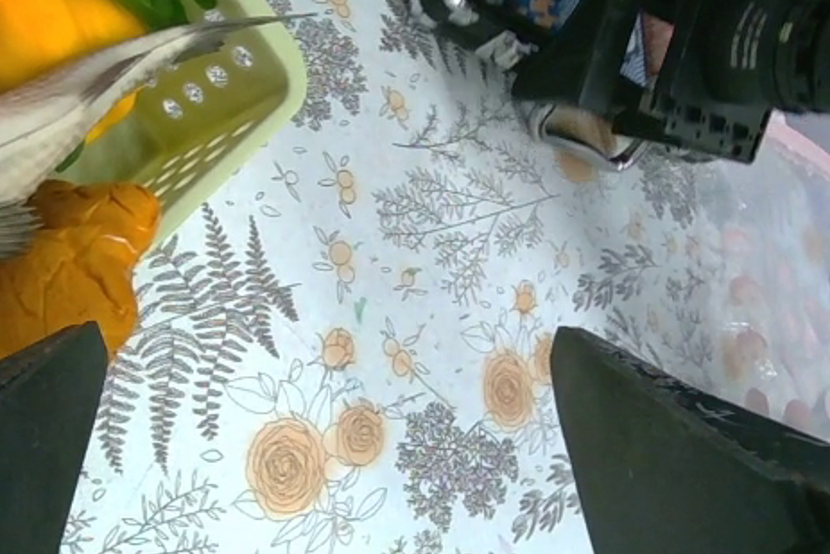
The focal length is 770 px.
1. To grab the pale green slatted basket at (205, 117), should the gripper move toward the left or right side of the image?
Left
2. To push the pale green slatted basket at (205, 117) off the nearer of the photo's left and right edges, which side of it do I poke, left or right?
Right
